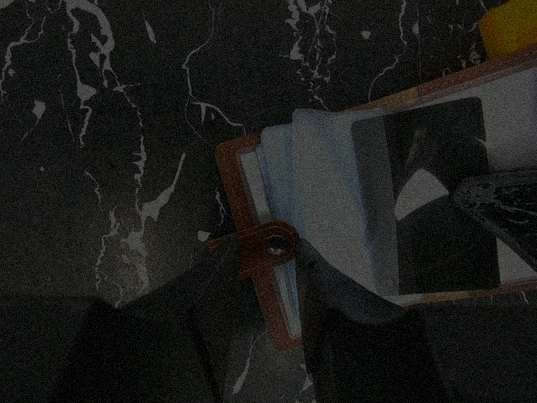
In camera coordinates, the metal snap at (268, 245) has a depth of 145 mm.
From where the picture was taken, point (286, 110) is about 156 mm away.
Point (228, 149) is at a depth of 147 mm.
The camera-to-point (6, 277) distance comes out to 143 mm.
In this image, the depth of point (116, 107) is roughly 146 mm.
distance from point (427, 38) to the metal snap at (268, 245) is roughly 132 mm
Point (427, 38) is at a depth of 164 mm.
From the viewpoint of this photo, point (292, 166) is 145 mm away.
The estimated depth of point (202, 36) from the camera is 149 mm.
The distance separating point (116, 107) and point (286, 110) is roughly 78 mm.
